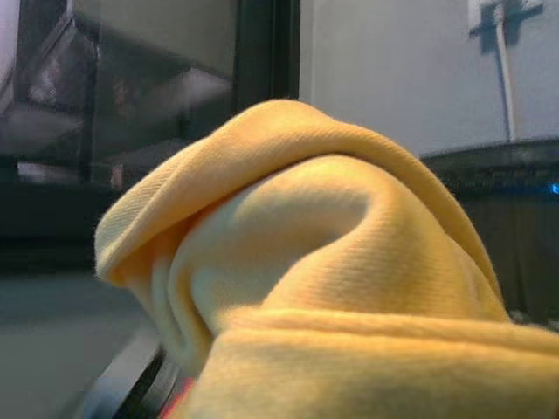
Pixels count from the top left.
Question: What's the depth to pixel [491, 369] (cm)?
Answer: Depth: 4.4cm.

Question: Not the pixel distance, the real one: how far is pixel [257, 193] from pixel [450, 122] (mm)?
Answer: Around 606mm.

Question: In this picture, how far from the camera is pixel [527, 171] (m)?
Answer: Somewhere near 0.328m.

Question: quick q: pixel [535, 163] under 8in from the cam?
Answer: No

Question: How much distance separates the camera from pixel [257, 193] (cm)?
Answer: I'd estimate 6.5cm.

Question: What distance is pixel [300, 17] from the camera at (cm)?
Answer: 85.3cm.

